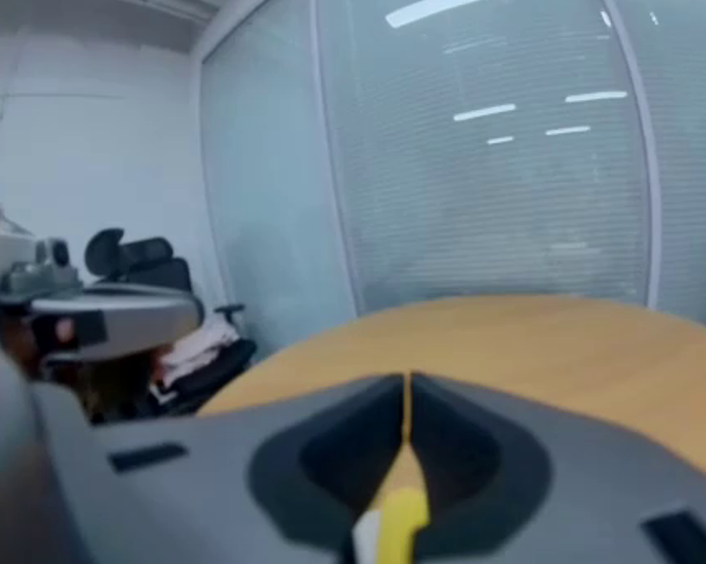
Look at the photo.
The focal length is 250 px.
Point column 555, row 76 — depth, in centimetres? Format: JSON

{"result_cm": 41.4}

Please give distance of point column 272, row 132 from point column 221, row 370. (Unit: centimetres) Format: JSON

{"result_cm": 121.0}

What is the Euclidean distance between point column 246, row 107 and point column 555, row 76, in centimetres? Format: JSON

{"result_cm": 143.3}

From where this photo was taken, how far away is point column 562, row 300, in centimetres? Format: JSON

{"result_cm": 54.1}

How far is point column 246, row 107 from me, looking through this camera, in centimetres? Format: JSON

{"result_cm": 115.6}

Estimate depth: point column 241, row 217. (Unit: centimetres) Format: JSON

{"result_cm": 140.1}

What's the range from the camera to point column 272, row 132, in centimetres? Format: JSON

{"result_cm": 108.4}

